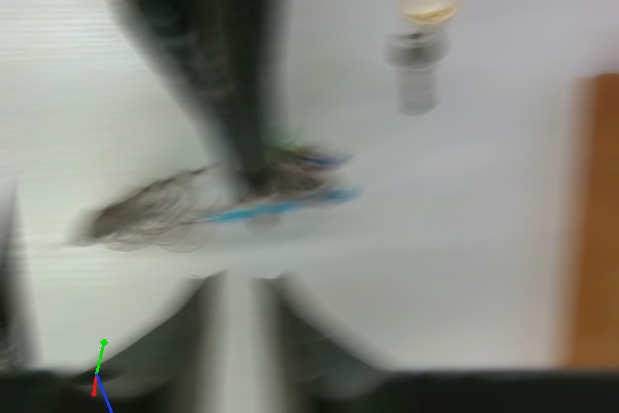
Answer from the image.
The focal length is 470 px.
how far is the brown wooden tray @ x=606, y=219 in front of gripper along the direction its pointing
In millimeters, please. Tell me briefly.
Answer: Around 122 millimeters to go.
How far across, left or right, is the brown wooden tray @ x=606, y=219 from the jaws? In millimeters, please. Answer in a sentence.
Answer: That's 244 millimeters to the right.
